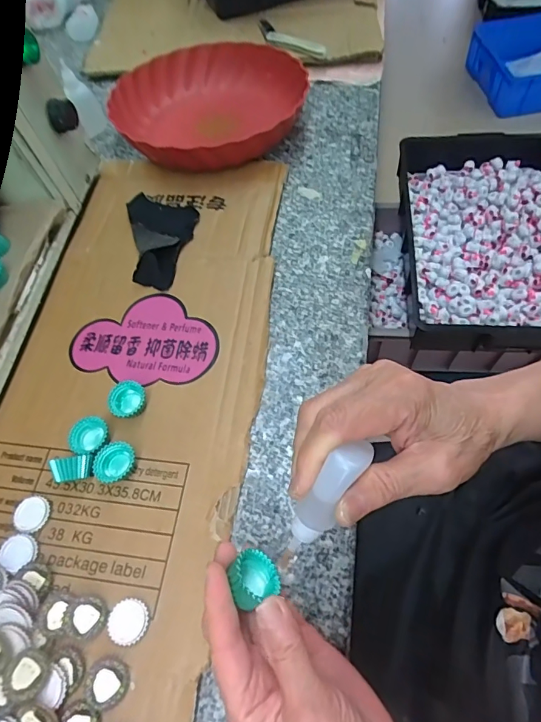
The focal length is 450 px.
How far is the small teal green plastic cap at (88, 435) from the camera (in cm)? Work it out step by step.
Endpoints: (68, 435), (108, 435)
True size ~ 3.5 cm
Apparent size = 108 - 68 = 40 px
Depth = focal length * true size / apparent size = 450 * 3.5 / 40 = 39.4 cm
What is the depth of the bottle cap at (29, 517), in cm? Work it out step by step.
Endpoints: (31, 496), (31, 533)
True size ~ 3.0 cm
Apparent size = 533 - 496 = 37 px
Depth = focal length * true size / apparent size = 450 * 3.0 / 37 = 36.5 cm
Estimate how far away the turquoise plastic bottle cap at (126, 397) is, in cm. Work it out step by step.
Endpoints: (107, 399), (146, 399)
True size ~ 3.4 cm
Apparent size = 146 - 107 = 39 px
Depth = focal length * true size / apparent size = 450 * 3.4 / 39 = 39.2 cm
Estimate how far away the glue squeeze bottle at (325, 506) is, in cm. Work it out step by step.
Endpoints: (368, 442), (279, 570)
True size ~ 8.2 cm
Apparent size = sqrt((368 - 279)**2 + (570 - 442)**2) = 156 px
Depth = focal length * true size / apparent size = 450 * 8.2 / 156 = 23.7 cm
